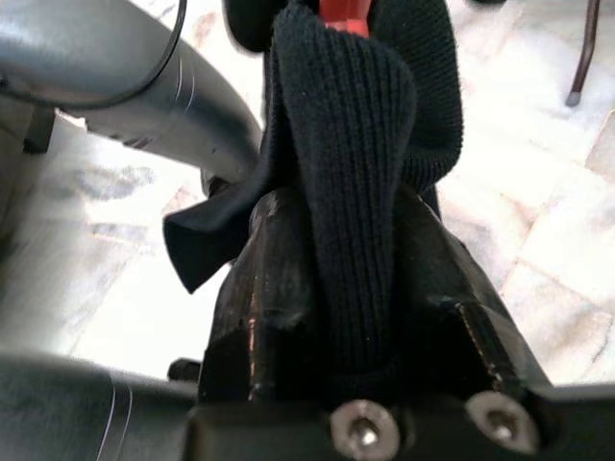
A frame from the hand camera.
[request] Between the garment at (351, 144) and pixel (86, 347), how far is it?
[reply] ~98.0 centimeters
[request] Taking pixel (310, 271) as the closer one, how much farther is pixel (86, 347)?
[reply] ~79.2 centimeters
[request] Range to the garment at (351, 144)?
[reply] ~6.0 centimeters
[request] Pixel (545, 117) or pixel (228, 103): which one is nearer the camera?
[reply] Pixel (228, 103)
